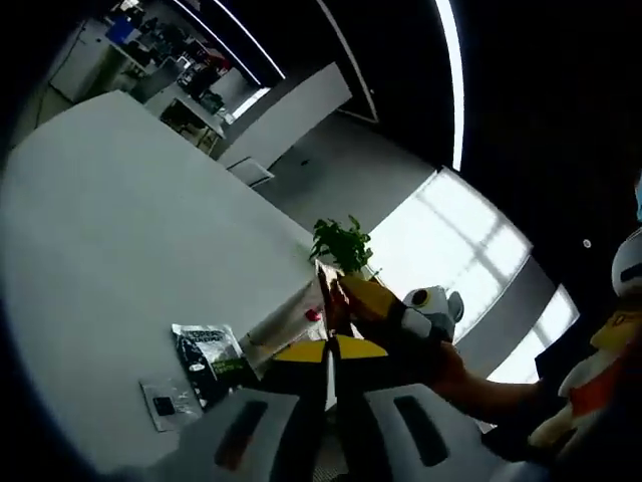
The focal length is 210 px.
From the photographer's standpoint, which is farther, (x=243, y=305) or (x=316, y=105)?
(x=316, y=105)

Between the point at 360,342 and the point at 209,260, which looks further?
the point at 209,260

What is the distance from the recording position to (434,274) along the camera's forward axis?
2294 millimetres

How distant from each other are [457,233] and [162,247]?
280.7cm

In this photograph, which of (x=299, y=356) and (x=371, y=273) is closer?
(x=299, y=356)

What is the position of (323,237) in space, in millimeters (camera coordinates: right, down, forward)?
(-10, -16, 1149)

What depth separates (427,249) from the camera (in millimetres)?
2423

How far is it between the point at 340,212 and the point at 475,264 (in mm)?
1973

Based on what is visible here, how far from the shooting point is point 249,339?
0.30m

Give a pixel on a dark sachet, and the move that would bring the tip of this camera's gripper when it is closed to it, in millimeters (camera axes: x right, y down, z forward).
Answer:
(208,356), offset (-164, 115, 109)

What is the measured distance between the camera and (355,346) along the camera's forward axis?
0.303ft

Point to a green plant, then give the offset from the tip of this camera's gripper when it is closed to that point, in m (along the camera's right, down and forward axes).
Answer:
(341, 241), offset (0.087, -0.045, 0.980)

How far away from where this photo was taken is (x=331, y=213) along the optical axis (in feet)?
9.98

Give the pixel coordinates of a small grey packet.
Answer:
[164, 404]

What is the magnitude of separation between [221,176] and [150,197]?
0.63 metres

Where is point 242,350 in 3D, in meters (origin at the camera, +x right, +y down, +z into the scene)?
(-0.139, 0.185, 0.300)

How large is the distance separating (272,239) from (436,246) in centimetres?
219.1

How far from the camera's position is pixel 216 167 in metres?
0.96

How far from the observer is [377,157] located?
3.06m

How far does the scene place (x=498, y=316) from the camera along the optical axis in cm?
171.2
